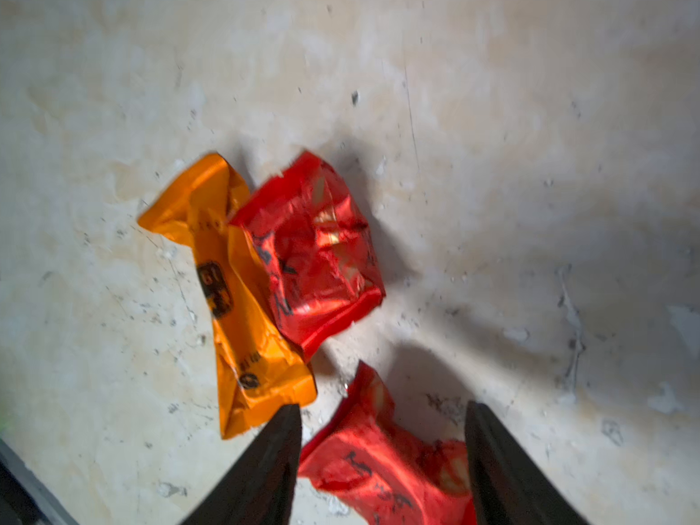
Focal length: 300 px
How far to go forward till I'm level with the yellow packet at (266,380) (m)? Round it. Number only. 0.04
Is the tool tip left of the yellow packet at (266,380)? no
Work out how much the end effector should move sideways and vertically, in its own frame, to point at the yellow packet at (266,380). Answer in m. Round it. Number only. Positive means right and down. -0.05, 0.03
